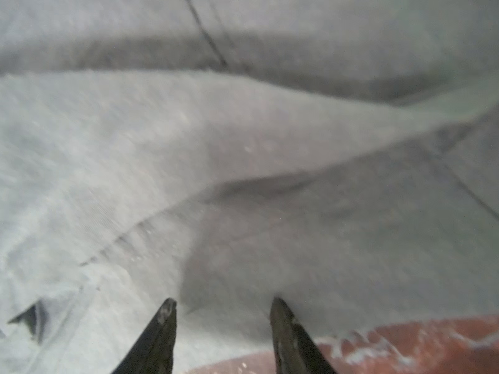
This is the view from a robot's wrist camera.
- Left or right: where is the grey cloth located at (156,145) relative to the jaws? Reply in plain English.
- My answer: left.
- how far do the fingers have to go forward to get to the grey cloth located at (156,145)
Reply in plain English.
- Close to 2.3 centimeters.
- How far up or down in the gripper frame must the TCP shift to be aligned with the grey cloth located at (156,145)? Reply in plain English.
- The grey cloth located at (156,145) is 6.3 centimeters up.
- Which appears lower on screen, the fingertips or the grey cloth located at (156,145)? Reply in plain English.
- In the picture, the fingertips appear lower than the grey cloth located at (156,145).
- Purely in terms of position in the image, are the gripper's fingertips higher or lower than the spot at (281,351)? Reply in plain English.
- In the image, the gripper's fingertips appear higher than the spot at (281,351).
